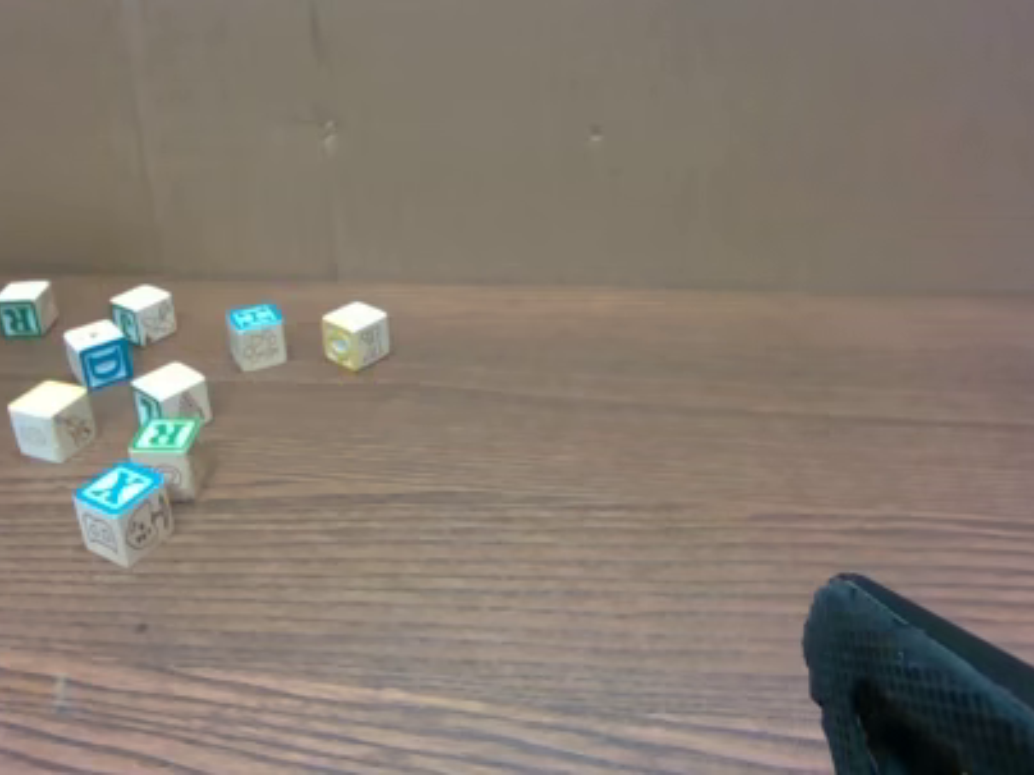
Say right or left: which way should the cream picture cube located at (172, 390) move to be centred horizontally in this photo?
right
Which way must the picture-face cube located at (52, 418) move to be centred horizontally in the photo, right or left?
right
